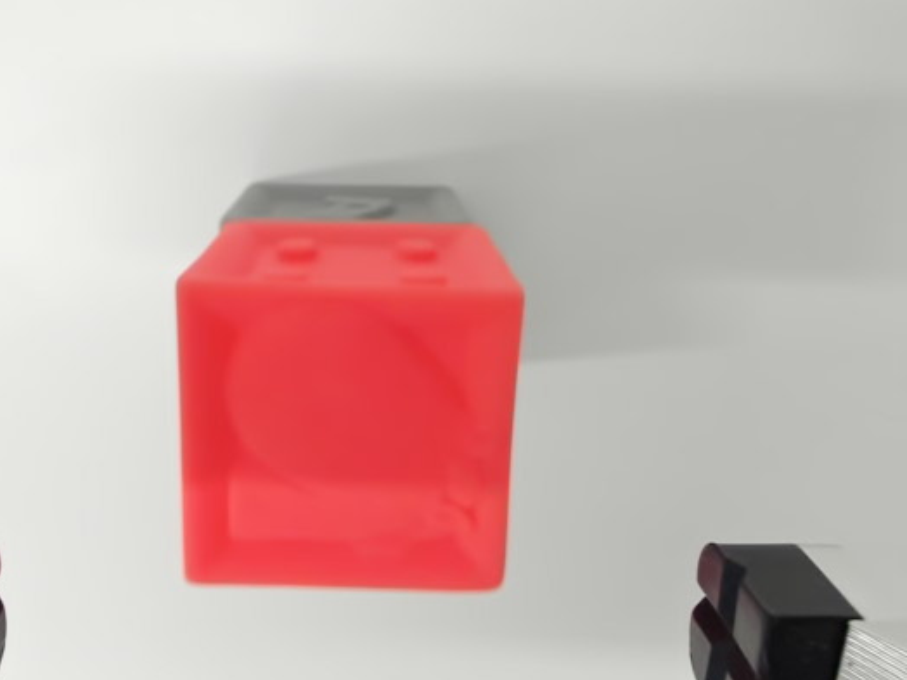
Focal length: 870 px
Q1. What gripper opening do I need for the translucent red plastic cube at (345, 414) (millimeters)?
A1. 54 millimeters

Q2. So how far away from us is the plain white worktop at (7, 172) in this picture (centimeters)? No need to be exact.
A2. 23 centimeters

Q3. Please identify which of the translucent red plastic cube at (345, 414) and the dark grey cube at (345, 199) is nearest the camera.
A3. the translucent red plastic cube

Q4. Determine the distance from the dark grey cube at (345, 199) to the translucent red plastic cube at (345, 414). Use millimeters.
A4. 90 millimeters

